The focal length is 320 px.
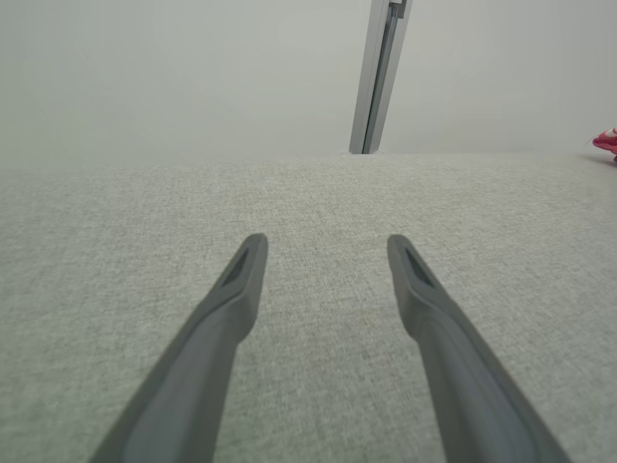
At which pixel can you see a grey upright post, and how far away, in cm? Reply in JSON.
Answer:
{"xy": [379, 77], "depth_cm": 53.9}

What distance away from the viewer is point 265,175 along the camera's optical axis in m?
0.243

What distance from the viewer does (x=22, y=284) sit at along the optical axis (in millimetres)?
142

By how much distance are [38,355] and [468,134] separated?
0.726 metres

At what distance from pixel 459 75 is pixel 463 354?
0.638 metres

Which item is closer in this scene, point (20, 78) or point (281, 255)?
point (281, 255)

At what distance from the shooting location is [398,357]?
0.116 metres

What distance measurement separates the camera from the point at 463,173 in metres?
0.256

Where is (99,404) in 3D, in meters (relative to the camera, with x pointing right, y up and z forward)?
(-0.064, -0.053, 0.102)

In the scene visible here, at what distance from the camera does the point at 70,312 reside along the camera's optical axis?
0.428 ft

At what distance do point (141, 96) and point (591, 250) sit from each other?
56.4 centimetres

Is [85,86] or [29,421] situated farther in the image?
[85,86]

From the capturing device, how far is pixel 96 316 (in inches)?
5.07

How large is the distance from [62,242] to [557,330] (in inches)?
9.26

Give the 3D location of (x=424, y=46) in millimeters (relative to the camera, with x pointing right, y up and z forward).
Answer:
(200, 320, 515)

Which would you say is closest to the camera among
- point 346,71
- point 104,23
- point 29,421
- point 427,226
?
point 29,421

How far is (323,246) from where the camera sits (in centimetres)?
16.7

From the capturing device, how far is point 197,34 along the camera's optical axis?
0.446 meters
